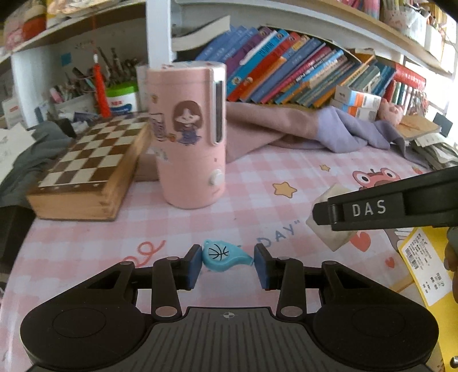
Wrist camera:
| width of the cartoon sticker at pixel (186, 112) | 2.7 centimeters. |
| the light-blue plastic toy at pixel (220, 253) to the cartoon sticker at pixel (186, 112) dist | 12.8 centimeters. |
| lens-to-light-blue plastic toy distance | 13.2 centimeters. |
